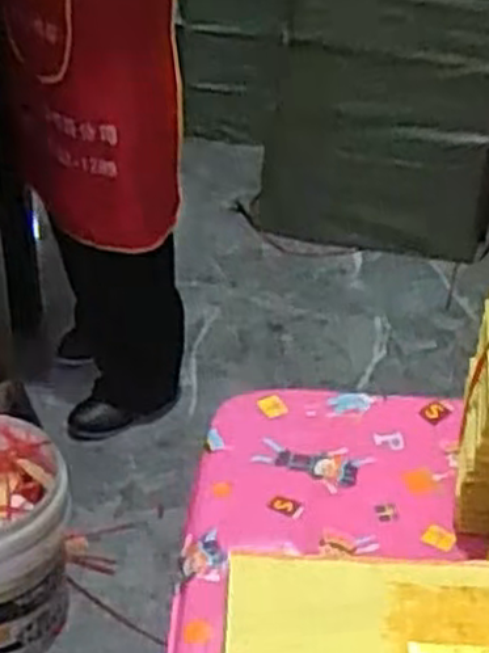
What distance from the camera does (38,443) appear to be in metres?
1.481

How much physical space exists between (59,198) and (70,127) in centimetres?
14.5

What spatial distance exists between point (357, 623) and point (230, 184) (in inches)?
92.33

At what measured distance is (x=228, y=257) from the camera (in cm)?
233.5

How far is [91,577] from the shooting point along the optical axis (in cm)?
159.3

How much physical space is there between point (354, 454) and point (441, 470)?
0.216ft

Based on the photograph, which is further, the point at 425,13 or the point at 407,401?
the point at 425,13

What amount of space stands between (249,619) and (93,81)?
4.441 feet

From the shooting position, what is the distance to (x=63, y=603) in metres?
1.474

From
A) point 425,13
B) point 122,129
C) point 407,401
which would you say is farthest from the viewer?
point 425,13

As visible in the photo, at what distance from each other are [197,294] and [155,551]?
0.737 m

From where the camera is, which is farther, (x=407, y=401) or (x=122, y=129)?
(x=122, y=129)

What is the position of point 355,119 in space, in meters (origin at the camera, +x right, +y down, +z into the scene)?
(0.242, -0.443, 2.193)

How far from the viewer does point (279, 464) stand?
0.720m

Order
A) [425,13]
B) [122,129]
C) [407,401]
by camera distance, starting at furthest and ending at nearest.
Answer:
[425,13], [122,129], [407,401]

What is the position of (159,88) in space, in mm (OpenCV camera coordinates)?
(-122, -345, 1513)

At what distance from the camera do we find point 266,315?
215.6 cm

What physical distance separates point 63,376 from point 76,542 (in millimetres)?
429

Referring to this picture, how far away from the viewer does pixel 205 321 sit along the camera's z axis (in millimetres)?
2056

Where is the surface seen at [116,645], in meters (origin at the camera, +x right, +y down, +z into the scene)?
(-0.188, 0.470, 1.478)

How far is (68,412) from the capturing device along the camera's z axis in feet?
6.307

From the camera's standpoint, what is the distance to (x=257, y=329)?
2126mm
